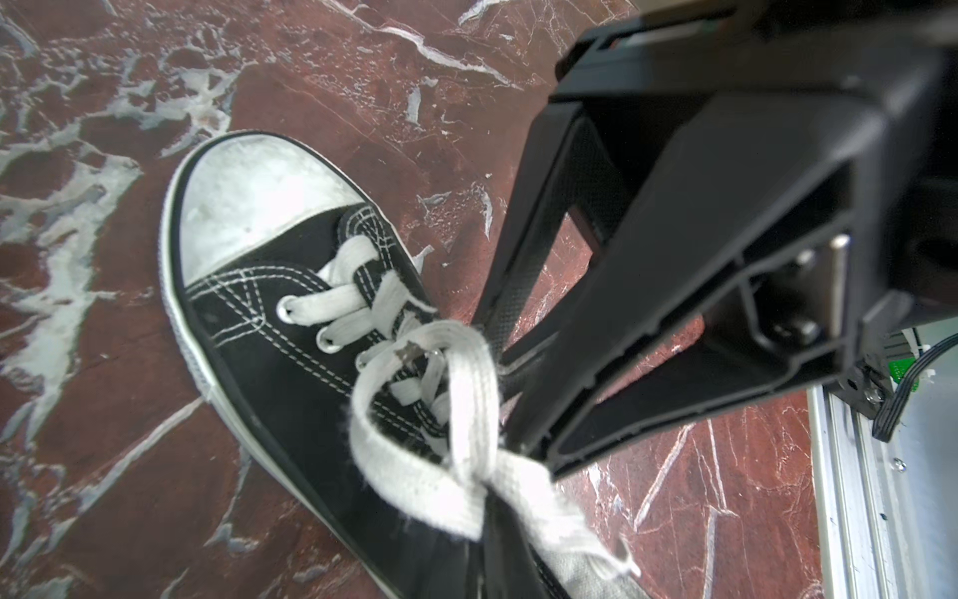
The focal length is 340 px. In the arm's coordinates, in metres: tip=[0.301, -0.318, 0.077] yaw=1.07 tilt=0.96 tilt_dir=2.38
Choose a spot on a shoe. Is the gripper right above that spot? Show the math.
Shoe: pixel (331, 369)
Going straight down, the gripper lands at: (477, 488)
Error right in the picture ≈ -0.045 m
Error up in the picture ≈ 0.037 m
Picture right, in the arm's axes = (cos(yaw), sin(yaw)) = (cos(1.07), sin(1.07)) = (0.480, 0.877)
Picture up, in the arm's axes = (-sin(yaw), cos(yaw)) = (-0.877, 0.480)
Move = error right * picture right + error up * picture up = -0.045 * (0.480, 0.877) + 0.037 * (-0.877, 0.480) = (-0.054, -0.022) m
Target = tip + move = (0.301, -0.318) + (-0.054, -0.022) = (0.247, -0.340) m
Length of the move = sqrt((-0.054)^2 + (-0.022)^2) = 0.058 m
Lined up (within 0.02 m)? 0.058 >= 0.02, so no
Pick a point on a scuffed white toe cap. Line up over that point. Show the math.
Scuffed white toe cap: pixel (257, 181)
Going straight down, the gripper lands at: (477, 488)
Error right in the picture ≈ -0.082 m
Error up in the picture ≈ 0.098 m
Picture right, in the arm's axes = (cos(yaw), sin(yaw)) = (cos(1.07), sin(1.07)) = (0.480, 0.877)
Picture up, in the arm's axes = (-sin(yaw), cos(yaw)) = (-0.877, 0.480)
Move = error right * picture right + error up * picture up = -0.082 * (0.480, 0.877) + 0.098 * (-0.877, 0.480) = (-0.125, -0.025) m
Target = tip + move = (0.301, -0.318) + (-0.125, -0.025) = (0.176, -0.343) m
Length of the move = sqrt((-0.125)^2 + (-0.025)^2) = 0.127 m
Lined up before moving (within 0.02 m)? 0.127 >= 0.02, so no
